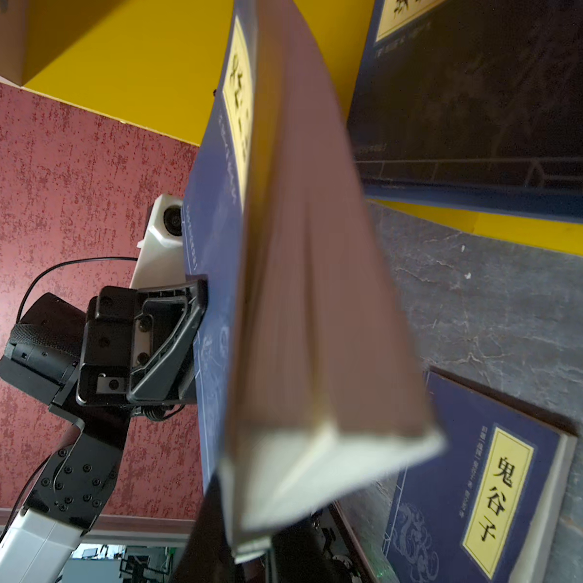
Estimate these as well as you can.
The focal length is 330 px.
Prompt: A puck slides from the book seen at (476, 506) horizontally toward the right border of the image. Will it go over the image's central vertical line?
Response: No

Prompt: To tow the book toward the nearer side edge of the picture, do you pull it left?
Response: No

